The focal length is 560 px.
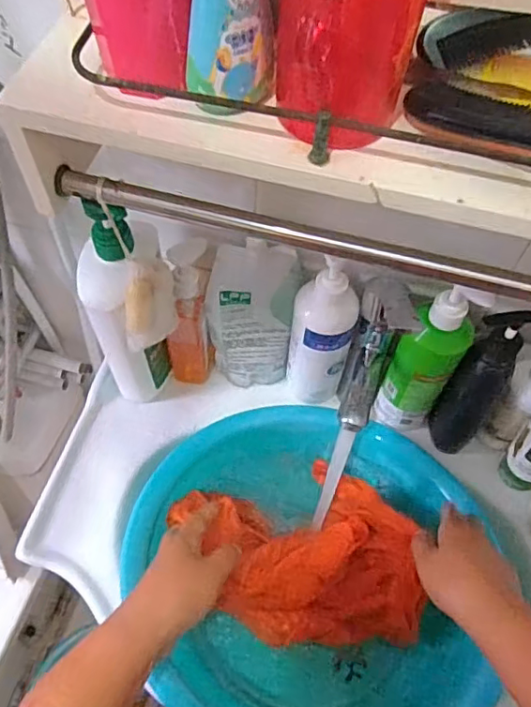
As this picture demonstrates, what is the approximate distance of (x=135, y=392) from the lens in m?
0.659

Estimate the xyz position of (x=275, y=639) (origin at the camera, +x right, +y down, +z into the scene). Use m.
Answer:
(0.010, 0.287, 0.560)

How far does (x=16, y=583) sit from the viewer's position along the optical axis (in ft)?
3.312

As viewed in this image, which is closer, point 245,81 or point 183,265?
point 245,81

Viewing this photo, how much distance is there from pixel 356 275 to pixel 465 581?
30.0 centimetres

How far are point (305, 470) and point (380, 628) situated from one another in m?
0.190

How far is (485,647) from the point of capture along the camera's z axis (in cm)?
40.7

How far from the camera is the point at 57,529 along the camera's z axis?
603 mm

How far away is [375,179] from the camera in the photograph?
34.1 cm

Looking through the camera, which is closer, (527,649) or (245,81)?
(245,81)

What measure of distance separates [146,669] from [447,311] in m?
0.379

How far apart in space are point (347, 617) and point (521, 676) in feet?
0.727

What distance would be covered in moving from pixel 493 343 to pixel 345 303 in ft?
0.479

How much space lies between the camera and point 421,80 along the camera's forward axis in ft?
1.256

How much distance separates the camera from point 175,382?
693 mm

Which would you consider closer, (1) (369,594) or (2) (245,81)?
(2) (245,81)

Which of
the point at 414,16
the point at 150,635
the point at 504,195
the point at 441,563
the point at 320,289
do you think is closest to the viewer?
the point at 414,16

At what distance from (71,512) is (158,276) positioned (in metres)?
0.298

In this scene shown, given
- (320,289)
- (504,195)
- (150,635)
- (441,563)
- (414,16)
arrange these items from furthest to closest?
1. (320,289)
2. (441,563)
3. (150,635)
4. (504,195)
5. (414,16)

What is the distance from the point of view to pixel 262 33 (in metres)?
0.329

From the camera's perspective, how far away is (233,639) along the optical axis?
0.561 m

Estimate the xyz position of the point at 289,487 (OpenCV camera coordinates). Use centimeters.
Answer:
(2.9, 16.0, 66.7)

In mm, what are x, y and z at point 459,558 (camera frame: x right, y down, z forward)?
(162, 171, 466)
